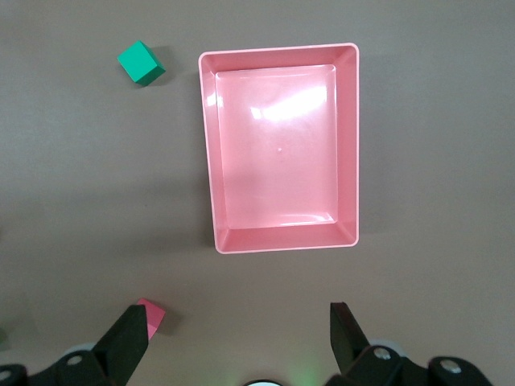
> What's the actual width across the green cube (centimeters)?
about 5.4 centimeters
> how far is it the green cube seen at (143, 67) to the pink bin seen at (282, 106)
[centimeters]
about 24.5 centimeters
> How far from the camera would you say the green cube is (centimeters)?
about 51.1 centimeters
